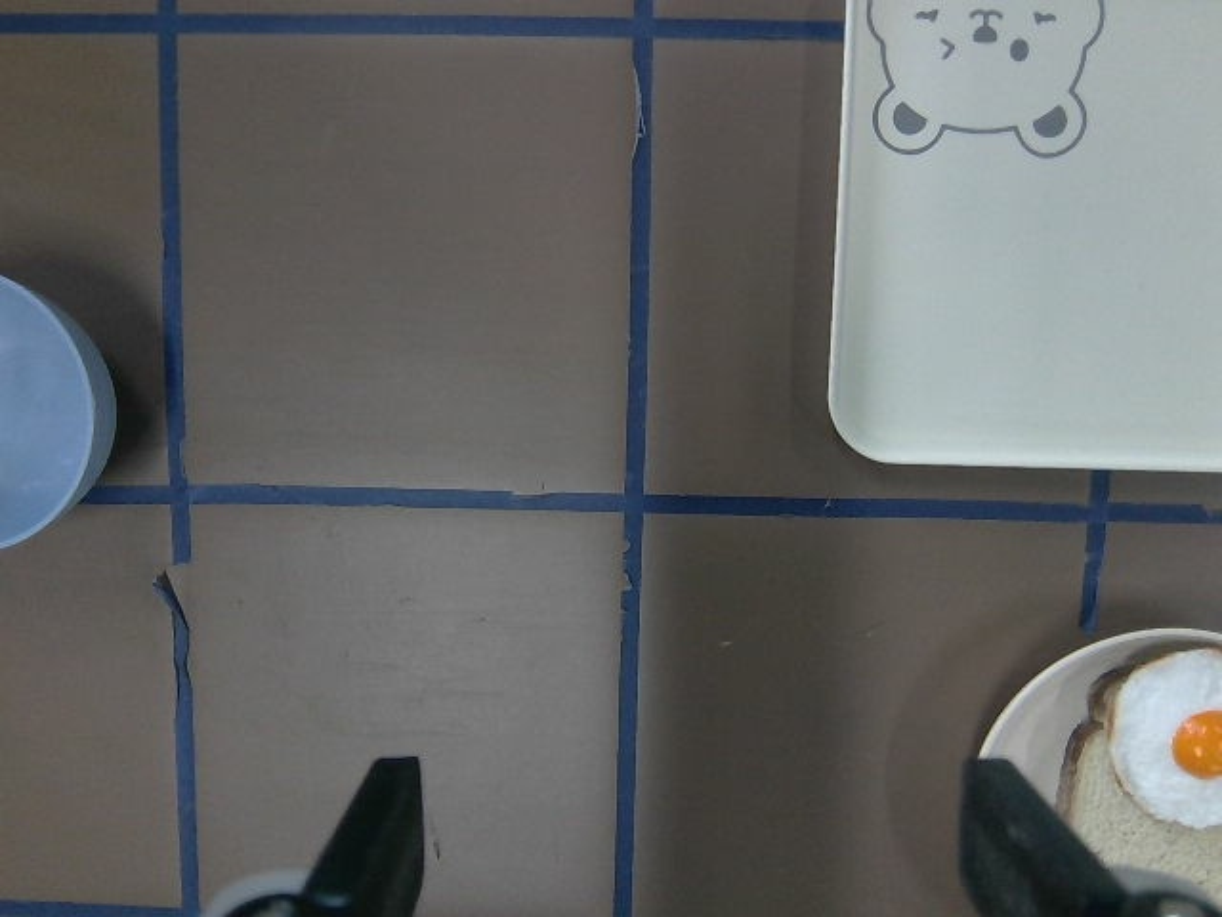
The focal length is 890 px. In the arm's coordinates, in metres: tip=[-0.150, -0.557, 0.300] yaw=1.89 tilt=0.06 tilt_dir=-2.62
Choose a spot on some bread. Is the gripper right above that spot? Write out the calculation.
Bread: pixel (1114, 826)
Spot straight below the gripper: (652, 540)
Error right in the image ~ 0.239 m
Error up in the image ~ -0.155 m
Image right, in the arm's axes = (cos(yaw), sin(yaw)) = (cos(1.89), sin(1.89)) = (-0.314, 0.949)
Image up, in the arm's axes = (-sin(yaw), cos(yaw)) = (-0.949, -0.314)
Move = error right * image right + error up * image up = 0.239 * (-0.314, 0.949) + (-0.155) * (-0.949, -0.314) = (0.072, 0.275) m
Target = tip + move = (-0.150, -0.557) + (0.072, 0.275) = (-0.078, -0.282) m
Distance to move = sqrt(0.072**2 + 0.275**2) = 0.284 m
Lined up (within 0.02 m)? 0.284 >= 0.02, so no
